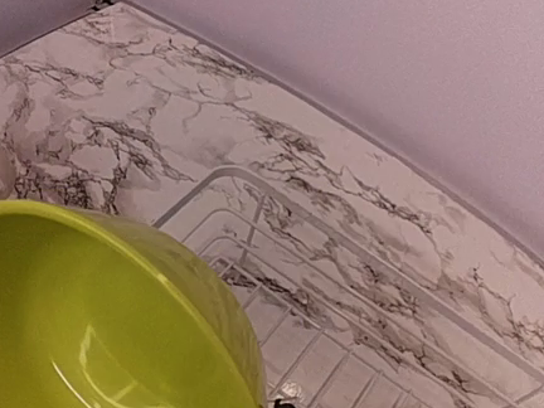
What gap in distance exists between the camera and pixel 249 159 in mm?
457

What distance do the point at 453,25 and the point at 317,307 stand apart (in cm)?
30.4

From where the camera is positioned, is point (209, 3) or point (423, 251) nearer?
point (423, 251)

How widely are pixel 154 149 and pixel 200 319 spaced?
390mm

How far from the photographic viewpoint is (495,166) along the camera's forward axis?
0.445 metres

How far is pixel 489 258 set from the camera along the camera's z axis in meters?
0.433

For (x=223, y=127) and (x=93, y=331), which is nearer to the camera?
(x=93, y=331)

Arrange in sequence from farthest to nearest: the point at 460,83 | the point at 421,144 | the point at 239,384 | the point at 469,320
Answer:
the point at 421,144 > the point at 460,83 > the point at 469,320 > the point at 239,384

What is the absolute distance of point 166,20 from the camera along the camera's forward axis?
61.6cm

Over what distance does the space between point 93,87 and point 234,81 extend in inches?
7.00

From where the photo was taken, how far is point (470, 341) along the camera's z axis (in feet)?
1.209

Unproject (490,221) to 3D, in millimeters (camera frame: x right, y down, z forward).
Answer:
(261, 20, 474)

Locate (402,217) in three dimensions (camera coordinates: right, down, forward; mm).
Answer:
(138, 14, 447)

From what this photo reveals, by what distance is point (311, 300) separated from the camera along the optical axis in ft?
1.214

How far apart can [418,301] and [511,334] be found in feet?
0.367

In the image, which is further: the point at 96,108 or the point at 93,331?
the point at 96,108

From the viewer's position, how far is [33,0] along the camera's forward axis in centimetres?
57.0

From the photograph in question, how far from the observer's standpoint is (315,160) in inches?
18.66

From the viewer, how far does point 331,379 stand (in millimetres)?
329

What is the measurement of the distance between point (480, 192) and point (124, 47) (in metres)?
0.498

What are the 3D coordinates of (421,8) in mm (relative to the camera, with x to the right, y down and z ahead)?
(154, -199, 396)

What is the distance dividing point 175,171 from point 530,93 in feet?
1.212

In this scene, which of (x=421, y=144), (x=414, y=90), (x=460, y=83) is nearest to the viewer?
(x=460, y=83)
